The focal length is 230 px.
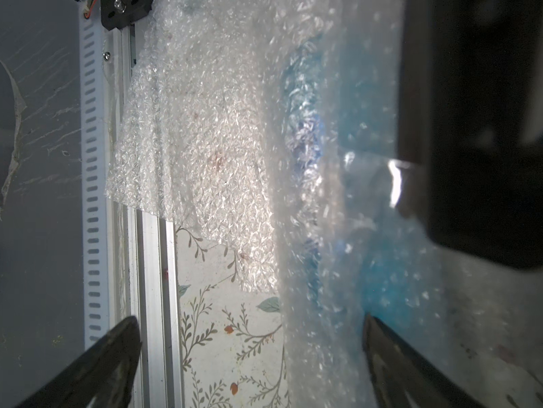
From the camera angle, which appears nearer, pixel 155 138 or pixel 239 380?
pixel 239 380

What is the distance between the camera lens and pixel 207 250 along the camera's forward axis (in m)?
0.203

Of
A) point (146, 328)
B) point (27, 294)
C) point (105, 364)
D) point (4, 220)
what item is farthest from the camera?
point (4, 220)

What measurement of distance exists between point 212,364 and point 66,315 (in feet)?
0.649

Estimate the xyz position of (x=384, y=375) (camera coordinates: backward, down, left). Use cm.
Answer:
(-8.6, 5.7, -4.0)

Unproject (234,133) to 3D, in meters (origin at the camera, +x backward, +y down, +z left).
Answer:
(-0.198, -0.057, 0.033)

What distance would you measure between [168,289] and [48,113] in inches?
10.86

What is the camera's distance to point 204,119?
207 millimetres

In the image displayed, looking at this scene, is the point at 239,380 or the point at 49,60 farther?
the point at 49,60

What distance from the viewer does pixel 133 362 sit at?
89 millimetres

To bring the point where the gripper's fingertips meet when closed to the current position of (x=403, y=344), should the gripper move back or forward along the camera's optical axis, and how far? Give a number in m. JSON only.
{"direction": "back", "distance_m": 0.017}

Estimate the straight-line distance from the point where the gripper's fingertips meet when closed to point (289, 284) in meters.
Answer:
0.086

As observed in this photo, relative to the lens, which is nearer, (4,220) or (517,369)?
(517,369)

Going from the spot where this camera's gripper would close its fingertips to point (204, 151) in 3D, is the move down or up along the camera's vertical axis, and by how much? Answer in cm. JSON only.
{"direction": "up", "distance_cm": 9.4}

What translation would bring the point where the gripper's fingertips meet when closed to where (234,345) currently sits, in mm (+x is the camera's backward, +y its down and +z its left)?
(-98, 63, 25)

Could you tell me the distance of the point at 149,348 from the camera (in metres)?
0.220

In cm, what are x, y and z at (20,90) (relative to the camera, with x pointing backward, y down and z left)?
(-29.6, -15.2, 36.0)

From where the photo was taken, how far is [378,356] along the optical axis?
8.7cm

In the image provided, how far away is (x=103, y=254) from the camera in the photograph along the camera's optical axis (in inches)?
9.40

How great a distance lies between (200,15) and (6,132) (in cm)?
34.1

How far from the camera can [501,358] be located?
0.146 m

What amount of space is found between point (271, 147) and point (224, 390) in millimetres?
196

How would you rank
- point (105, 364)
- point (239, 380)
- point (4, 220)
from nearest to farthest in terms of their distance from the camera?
point (105, 364), point (239, 380), point (4, 220)

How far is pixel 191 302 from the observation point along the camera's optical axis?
20.7cm

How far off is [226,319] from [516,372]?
0.610ft

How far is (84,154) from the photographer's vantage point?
252 millimetres

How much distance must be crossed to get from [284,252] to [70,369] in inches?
5.34
